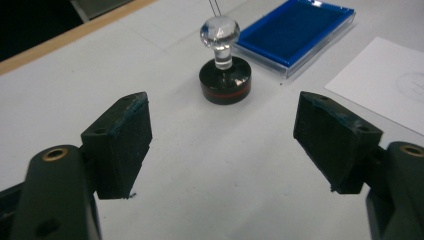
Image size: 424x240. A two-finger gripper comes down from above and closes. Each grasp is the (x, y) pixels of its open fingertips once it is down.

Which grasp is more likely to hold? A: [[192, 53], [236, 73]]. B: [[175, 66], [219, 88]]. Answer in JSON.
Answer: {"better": "A", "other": "misses"}

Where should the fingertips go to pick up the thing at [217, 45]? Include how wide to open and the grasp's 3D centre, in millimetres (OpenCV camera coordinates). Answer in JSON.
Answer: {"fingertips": [[193, 59], [252, 51]], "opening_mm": 55, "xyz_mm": [10, -60, 199]}

